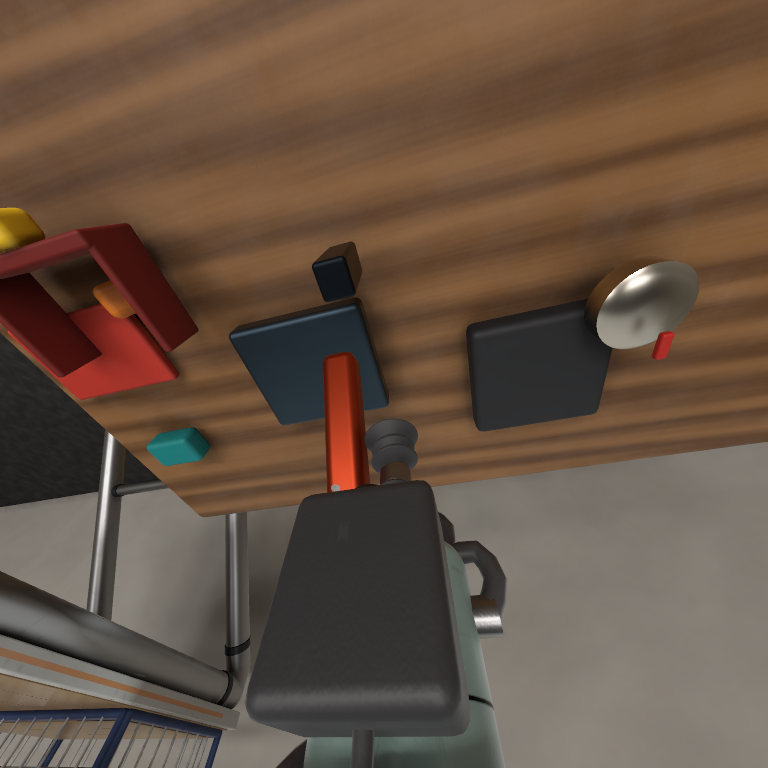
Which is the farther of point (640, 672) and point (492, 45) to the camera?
point (640, 672)

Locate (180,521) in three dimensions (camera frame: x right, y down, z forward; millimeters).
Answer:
(-1014, 685, 1410)

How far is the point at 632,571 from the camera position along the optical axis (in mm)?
840

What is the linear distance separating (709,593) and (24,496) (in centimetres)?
333.9

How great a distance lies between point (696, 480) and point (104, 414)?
1.617 meters

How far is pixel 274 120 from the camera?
0.643 ft

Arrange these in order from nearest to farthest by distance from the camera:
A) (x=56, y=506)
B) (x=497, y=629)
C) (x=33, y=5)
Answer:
(x=497, y=629) → (x=33, y=5) → (x=56, y=506)

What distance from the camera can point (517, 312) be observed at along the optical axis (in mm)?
271

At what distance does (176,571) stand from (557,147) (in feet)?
5.594

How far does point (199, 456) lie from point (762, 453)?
173.5 centimetres

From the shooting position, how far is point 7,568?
1.431 metres

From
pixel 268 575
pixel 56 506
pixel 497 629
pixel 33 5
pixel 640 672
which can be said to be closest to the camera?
pixel 497 629

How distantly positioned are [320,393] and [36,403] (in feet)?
6.330

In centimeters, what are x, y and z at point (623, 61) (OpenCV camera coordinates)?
(15.1, -20.3, 17.8)

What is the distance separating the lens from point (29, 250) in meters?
0.192

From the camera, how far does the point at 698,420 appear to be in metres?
0.345

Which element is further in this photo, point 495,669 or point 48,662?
point 495,669

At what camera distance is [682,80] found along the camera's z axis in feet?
0.598

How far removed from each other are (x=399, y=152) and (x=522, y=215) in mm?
107

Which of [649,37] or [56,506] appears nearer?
[649,37]

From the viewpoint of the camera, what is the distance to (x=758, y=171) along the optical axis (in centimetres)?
20.8

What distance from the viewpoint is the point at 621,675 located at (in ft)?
2.256

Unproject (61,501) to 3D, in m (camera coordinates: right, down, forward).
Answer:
(-2.018, 0.735, 1.770)
